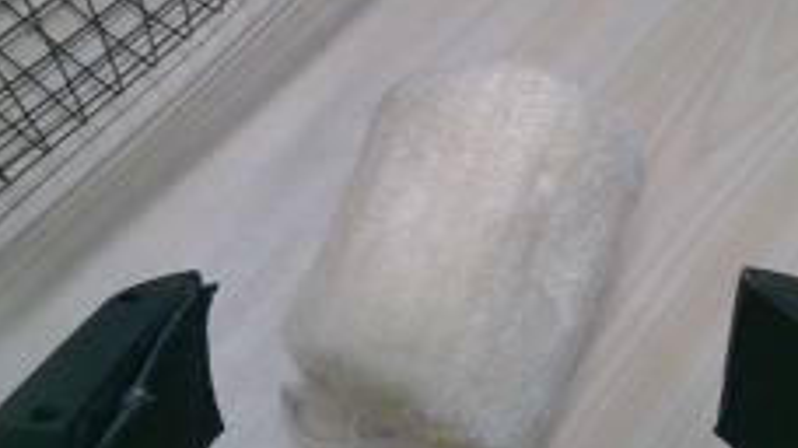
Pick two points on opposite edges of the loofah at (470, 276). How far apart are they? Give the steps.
Physical span ≈ 5.8 cm
Endpoints: (334, 222), (587, 323)
Span in pixels = √((587 − 334)² + (323 − 222)²) = 272 px
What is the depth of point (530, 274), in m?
0.15
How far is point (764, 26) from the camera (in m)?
0.25
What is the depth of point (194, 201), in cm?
21.0
